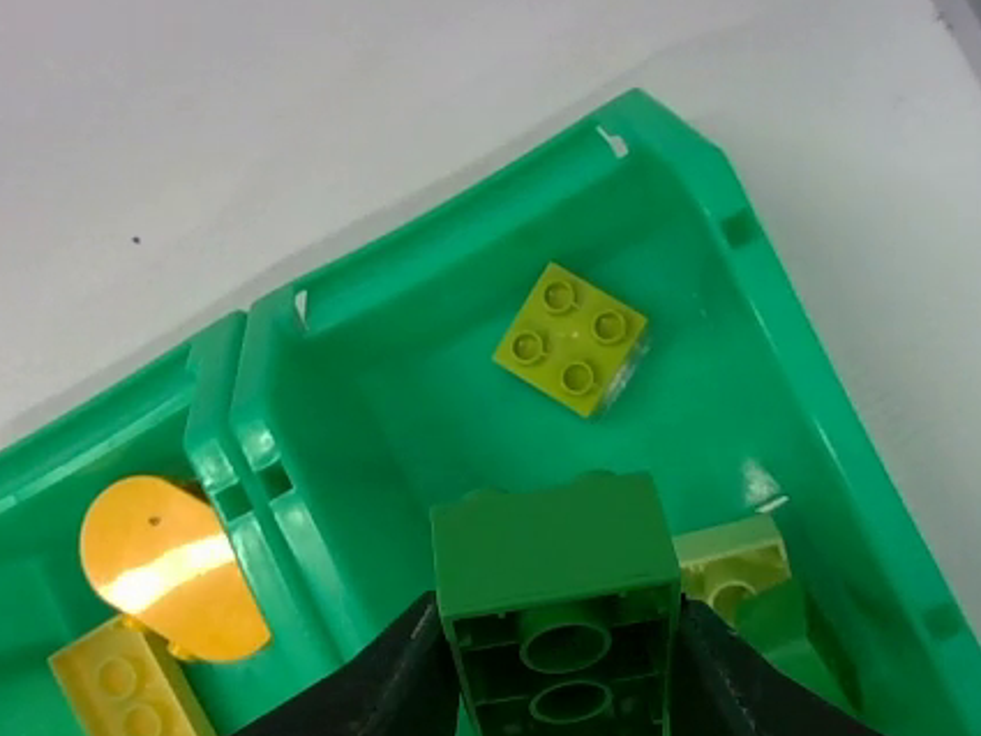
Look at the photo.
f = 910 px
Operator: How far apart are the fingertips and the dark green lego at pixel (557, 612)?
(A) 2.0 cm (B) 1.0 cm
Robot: (A) 2.0 cm
